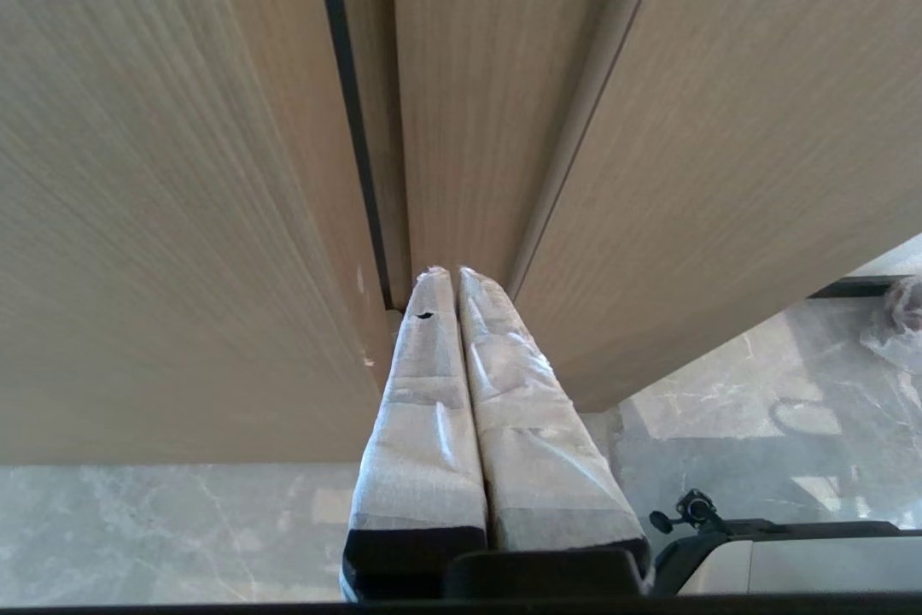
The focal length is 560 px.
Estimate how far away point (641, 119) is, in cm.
17.6
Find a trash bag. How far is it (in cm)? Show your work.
Position in the image: (907, 336)
Endpoints: (905, 278), (905, 370)
Apparent span = 370 - 278 = 92 px
Actual span ~ 11.8 cm
Depth = focal length * actual span / apparent span = 560 * 11.8 / 92 = 71.8 cm
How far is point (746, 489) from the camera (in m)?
0.661
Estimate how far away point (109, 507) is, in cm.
67.4
